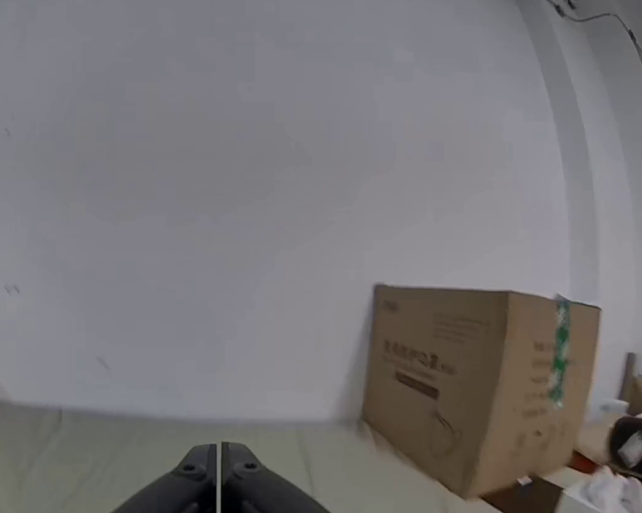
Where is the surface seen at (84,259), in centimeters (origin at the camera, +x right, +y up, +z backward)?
(-73.1, 0.6, -93.0)

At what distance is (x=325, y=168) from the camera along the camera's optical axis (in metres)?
1.26

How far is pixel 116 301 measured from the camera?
960 mm

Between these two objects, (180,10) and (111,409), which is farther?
(180,10)

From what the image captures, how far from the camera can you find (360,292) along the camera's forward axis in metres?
1.27

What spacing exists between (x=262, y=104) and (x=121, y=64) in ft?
1.75

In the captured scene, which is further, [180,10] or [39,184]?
[180,10]

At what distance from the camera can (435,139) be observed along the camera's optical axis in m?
1.46

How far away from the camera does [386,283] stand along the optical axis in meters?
1.32

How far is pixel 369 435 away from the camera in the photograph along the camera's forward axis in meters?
1.08

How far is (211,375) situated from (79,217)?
0.68 meters

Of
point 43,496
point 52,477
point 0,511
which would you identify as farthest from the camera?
point 52,477

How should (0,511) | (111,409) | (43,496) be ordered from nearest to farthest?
(0,511), (43,496), (111,409)

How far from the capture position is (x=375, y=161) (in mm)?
1341

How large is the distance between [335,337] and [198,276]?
1.703ft

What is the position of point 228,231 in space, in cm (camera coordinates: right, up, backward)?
(-29.4, 8.4, -111.4)

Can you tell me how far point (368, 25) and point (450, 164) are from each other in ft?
2.32

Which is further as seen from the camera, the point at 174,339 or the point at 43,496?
the point at 174,339

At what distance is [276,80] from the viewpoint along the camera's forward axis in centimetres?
122.3

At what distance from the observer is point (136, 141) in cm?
102.1

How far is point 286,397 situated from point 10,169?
49.46 inches

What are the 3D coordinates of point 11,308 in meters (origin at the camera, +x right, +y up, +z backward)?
(-0.981, -0.147, -0.816)

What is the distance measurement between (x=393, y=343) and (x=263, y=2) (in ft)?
4.63
